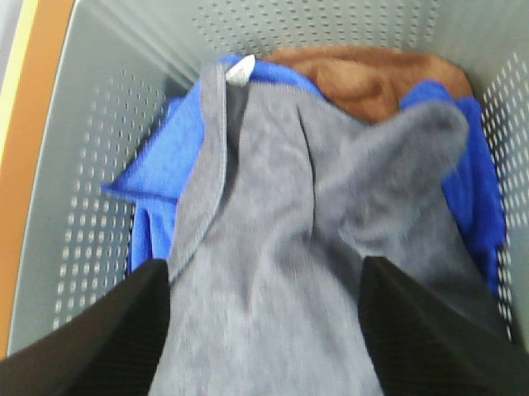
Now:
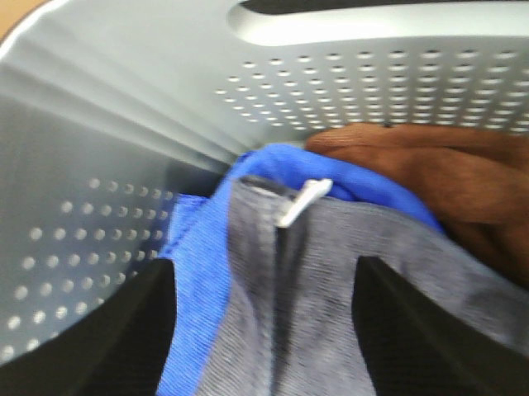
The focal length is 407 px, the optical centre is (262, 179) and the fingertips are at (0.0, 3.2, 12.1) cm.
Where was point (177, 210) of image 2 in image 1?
[170, 108]
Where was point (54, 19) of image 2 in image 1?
out of view
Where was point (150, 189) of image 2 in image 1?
[153, 88]
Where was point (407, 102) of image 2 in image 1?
[304, 30]
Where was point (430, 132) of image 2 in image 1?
[321, 49]
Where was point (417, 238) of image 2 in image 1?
[308, 100]
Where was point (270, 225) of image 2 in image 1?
[222, 82]
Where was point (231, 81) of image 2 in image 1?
[200, 11]
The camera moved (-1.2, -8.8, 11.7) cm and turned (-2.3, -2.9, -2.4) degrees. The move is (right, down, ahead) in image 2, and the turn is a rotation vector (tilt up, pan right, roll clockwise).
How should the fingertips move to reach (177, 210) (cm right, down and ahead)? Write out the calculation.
In image 1: (170, 108)
Lens distortion: small
Without the rotation = (170, 108) rotated by (2.3, 2.9, 2.4) degrees = (194, 88)
Disparity in y = 88 − 210 = -122 px
Pixels from centre = 88 − 179 = -91 px
Depth = (focal length × move down − pixels from centre × move ahead) ÷ disparity = (407 × (-8.8) − (-91) × 11.7) ÷ (-122) = (-3581.6 − (-1064.7)) ÷ (-122) = -2516.9 ÷ (-122) = 20.6 cm
Right of the camera = (x − centre x) × depth ÷ focal length = (177 − 262) × 20.6 ÷ 407 = -4.3 cm
Down from the camera = (y − centre y) × depth ÷ focal length = (210 − 179) × 20.6 ÷ 407 = 1.6 cm
Offset = (right, down, depth) − fingertips = (-4.3, 1.6, 20.6) − (0.0, 3.2, 12.1) = (-4.3, -1.6, 8.5) cm
Would the fingertips close on that exact spot? no
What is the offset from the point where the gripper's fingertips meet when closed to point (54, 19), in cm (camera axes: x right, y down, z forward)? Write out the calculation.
In image 1: out of view, so can't triangulate
Estimated depth ≈ 11.5 cm
Right of the camera = (x − centre x) × depth ÷ focal length = (54 − 262) × 11.5 ÷ 407 = -5.9 cm
Down from the camera = (y − centre y) × depth ÷ focal length = (19 − 179) × 11.5 ÷ 407 = -4.5 cm
Offset = (right, down, depth) − fingertips = (-5.9, -4.5, 11.5) − (0.0, 3.2, 12.1) = (-5.9, -7.7, -0.6) cm
Would the fingertips close on that exact spot? no
